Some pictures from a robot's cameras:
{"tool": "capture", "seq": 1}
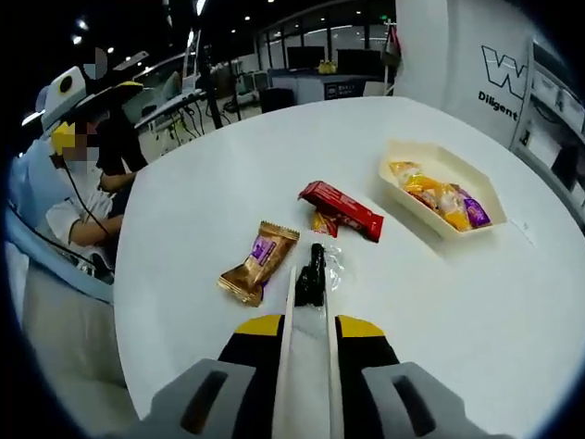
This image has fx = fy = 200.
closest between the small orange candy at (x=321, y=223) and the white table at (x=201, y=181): The small orange candy.
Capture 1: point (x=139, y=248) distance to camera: 22 cm.
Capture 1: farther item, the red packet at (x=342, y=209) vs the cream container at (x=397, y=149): The cream container.
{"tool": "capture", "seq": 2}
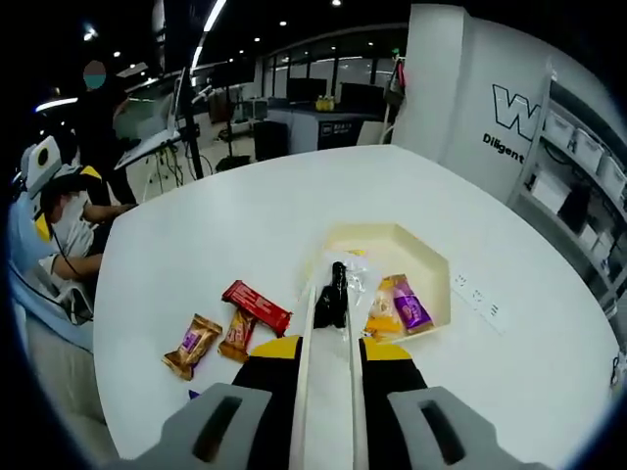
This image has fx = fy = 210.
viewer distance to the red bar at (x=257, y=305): 22 cm.
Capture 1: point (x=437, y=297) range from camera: 13 cm.
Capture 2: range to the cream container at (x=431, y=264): 30 cm.
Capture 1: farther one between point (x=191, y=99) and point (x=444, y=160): Point (x=191, y=99).
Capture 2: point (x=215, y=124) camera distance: 330 cm.
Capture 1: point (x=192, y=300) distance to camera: 16 cm.
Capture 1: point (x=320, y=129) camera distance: 41 cm.
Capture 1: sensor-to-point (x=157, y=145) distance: 281 cm.
